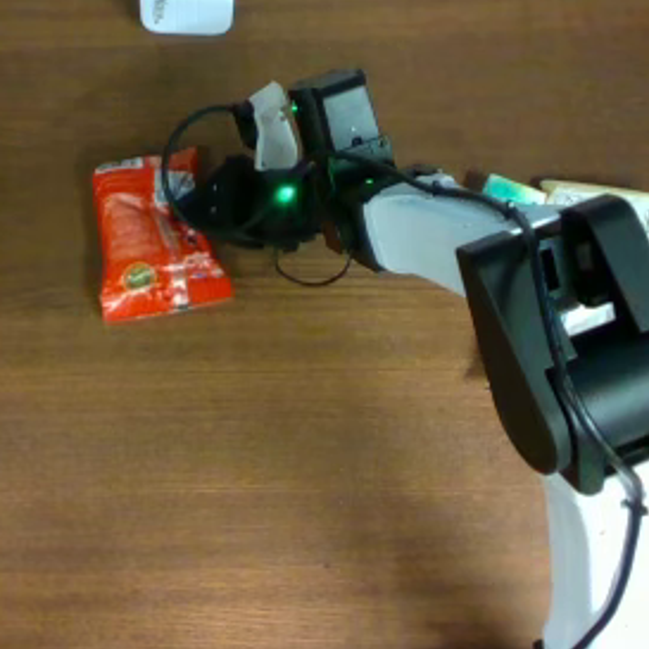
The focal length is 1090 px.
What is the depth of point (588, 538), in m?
0.591
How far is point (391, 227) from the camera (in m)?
0.723
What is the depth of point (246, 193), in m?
0.887
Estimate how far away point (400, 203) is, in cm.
71.2
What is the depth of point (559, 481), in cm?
57.8
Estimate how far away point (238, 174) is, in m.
0.880
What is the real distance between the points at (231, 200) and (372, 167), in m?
0.121
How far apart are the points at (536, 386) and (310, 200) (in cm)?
34.4
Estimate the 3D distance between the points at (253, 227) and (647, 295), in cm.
38.7
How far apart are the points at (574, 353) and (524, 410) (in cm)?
4.1
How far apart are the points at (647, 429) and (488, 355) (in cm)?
8.6
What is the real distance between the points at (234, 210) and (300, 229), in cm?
5.6
